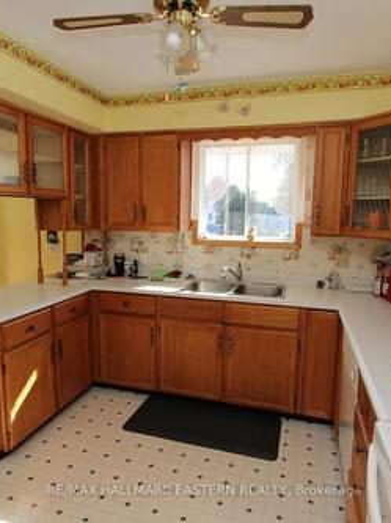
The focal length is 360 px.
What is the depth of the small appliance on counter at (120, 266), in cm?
335.2
